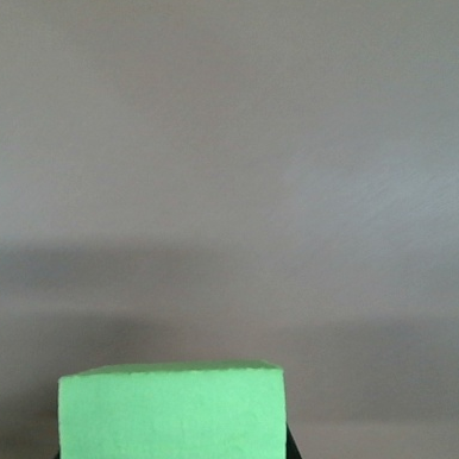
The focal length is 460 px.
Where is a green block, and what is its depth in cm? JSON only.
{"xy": [171, 447], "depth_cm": 11.5}
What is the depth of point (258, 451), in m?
0.12
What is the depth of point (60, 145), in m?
0.29
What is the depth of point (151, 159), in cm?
29.3
